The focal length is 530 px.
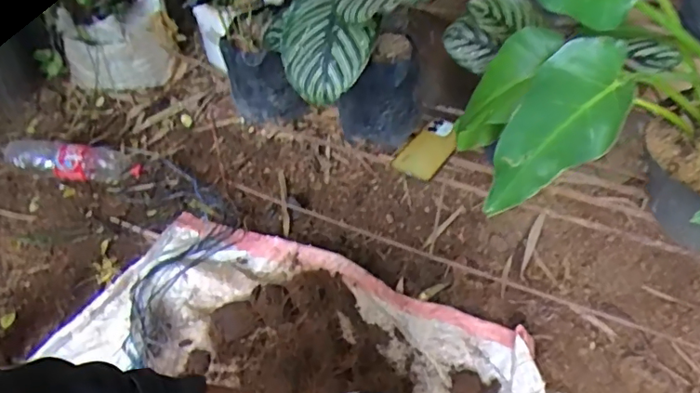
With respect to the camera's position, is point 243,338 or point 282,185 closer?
point 243,338

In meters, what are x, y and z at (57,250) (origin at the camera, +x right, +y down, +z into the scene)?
(-0.618, 0.114, 1.130)

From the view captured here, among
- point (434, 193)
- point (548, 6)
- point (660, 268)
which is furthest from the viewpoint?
point (434, 193)

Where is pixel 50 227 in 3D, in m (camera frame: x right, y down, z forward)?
(-0.660, 0.068, 1.181)

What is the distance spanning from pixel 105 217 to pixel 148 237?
0.417 ft

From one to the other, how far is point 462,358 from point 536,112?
22.55 inches

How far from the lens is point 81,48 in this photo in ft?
4.944

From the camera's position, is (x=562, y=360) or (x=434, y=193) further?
(x=434, y=193)

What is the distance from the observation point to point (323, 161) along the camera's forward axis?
4.482 feet

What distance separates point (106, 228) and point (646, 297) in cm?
115.9

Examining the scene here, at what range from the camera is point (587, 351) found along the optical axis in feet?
3.264

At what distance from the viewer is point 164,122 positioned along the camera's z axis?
1.465 meters

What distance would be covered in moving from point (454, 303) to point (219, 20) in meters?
1.011

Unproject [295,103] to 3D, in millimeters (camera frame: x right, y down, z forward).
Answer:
(-99, -168, 961)

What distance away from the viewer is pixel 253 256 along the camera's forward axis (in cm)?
110.7

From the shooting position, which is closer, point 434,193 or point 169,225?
point 169,225

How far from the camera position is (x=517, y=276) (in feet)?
3.640

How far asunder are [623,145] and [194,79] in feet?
4.004

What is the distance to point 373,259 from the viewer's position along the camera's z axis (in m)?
1.146

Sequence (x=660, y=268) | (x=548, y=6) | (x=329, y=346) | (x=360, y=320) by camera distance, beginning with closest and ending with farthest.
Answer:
(x=548, y=6) < (x=329, y=346) < (x=360, y=320) < (x=660, y=268)

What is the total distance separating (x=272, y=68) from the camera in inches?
36.53

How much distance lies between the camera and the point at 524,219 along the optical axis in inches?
48.55

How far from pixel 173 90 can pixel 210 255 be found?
802mm
